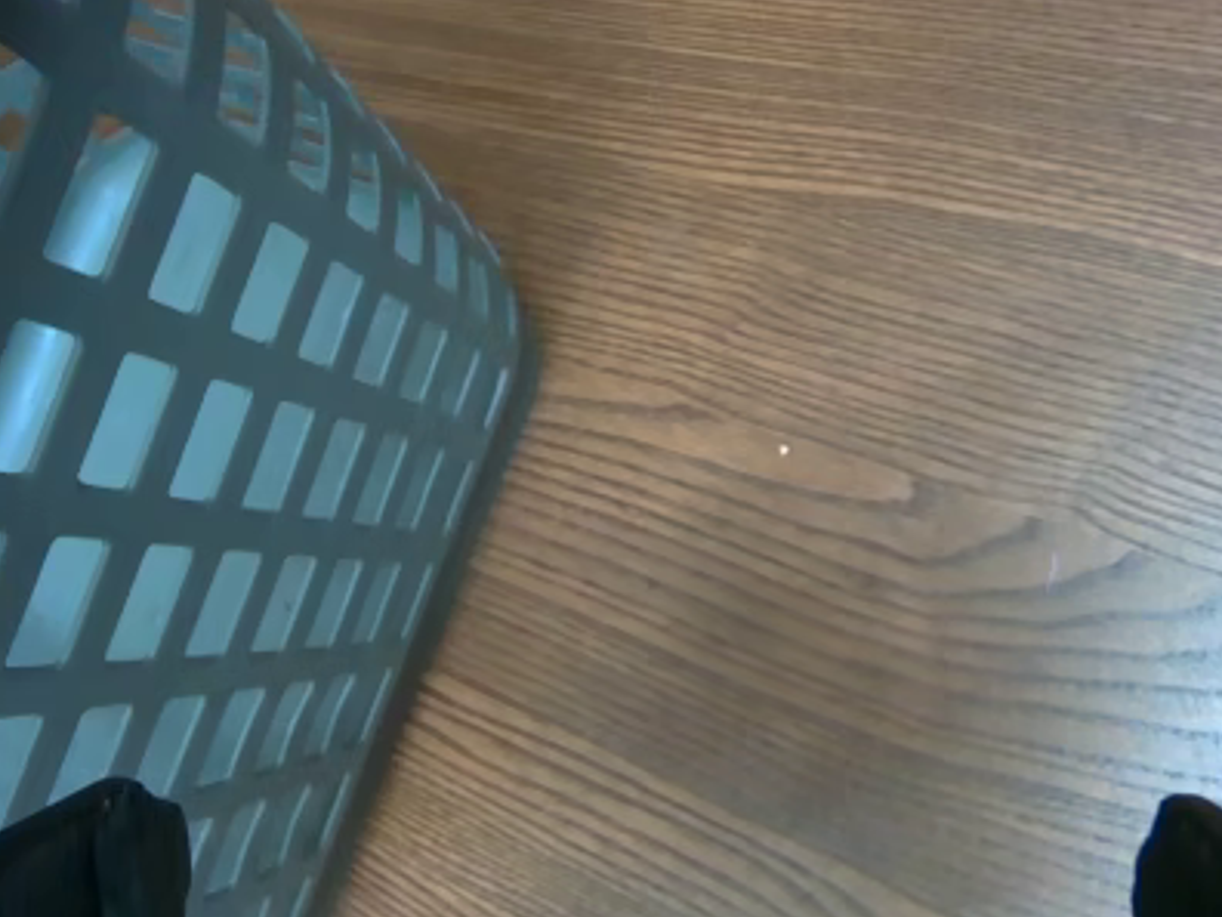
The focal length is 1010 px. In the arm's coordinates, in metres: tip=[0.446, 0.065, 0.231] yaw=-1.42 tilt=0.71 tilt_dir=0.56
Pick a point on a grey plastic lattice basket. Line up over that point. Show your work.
Grey plastic lattice basket: at (97, 356)
Going straight down, the gripper lands at: (886, 724)
Gap right in the picture ≈ -0.115 m
Gap up in the picture ≈ 0.069 m
Picture right, in the arm's axes = (cos(yaw), sin(yaw)) = (cos(-1.42), sin(-1.42)) = (0.150, -0.989)
Picture up, in the arm's axes = (-sin(yaw), cos(yaw)) = (0.989, 0.150)
Move = gap right × picture right + gap up × picture up = -0.115 × (0.150, -0.989) + 0.069 × (0.989, 0.150) = (0.051, 0.124) m
Goal = tip + move = (0.446, 0.065) + (0.051, 0.124) = (0.497, 0.189) m
Distance to move = √(0.051² + 0.124²) = 0.134 m
Lined up before the move (within 0.02 m)? 0.134 ≥ 0.02, so no
